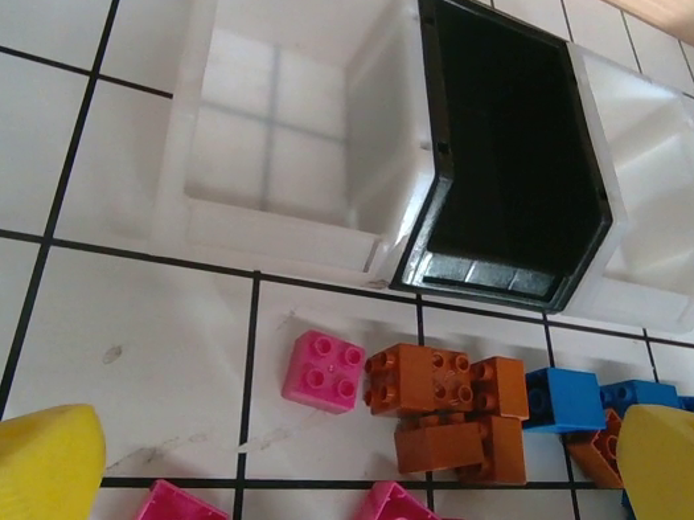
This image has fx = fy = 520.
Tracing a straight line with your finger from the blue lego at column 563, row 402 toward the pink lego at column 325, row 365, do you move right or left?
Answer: left
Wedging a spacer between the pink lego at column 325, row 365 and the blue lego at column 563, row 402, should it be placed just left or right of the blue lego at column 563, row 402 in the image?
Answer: left
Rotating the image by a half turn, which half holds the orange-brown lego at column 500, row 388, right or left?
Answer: left
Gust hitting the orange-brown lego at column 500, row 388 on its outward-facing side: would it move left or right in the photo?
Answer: left
